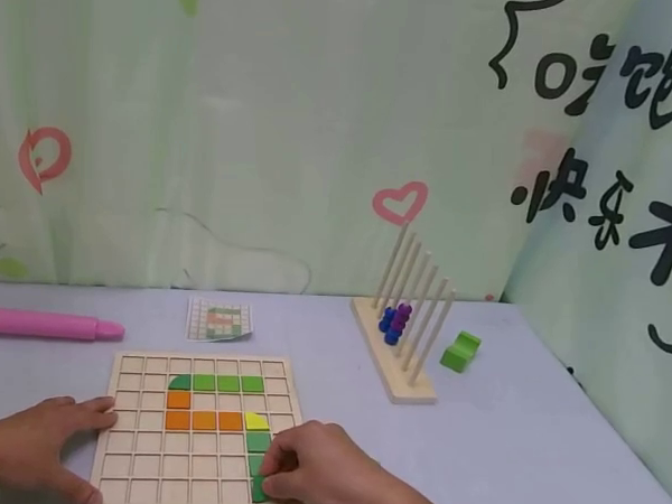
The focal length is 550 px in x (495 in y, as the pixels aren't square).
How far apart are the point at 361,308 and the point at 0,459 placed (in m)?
0.54

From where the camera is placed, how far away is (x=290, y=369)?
709mm

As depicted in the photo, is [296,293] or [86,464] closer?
[86,464]

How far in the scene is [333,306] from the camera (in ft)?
2.77

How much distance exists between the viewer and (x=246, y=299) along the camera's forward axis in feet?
2.68

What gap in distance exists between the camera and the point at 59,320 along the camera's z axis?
64.9 centimetres

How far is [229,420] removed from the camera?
61.8 centimetres

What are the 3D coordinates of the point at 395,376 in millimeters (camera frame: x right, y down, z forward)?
(72, 177, 738)

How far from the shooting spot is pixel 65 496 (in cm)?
47.5

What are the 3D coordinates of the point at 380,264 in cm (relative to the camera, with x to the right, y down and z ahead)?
(6.3, 2.1, 85.2)

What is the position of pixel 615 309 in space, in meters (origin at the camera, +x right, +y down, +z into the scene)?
(0.349, 0.079, 0.780)

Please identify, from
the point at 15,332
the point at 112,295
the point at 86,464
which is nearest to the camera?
the point at 86,464

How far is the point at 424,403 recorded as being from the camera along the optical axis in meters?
0.72

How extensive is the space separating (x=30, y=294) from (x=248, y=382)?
337mm

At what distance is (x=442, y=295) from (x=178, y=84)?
0.42 m

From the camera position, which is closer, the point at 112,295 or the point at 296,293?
the point at 112,295

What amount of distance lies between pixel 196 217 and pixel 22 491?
1.427 feet

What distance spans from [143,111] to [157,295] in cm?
30.0

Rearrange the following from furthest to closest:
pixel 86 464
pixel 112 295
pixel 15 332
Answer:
1. pixel 112 295
2. pixel 15 332
3. pixel 86 464

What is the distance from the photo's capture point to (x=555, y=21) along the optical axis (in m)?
0.71

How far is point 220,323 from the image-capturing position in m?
0.75

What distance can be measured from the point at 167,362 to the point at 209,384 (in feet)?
0.21
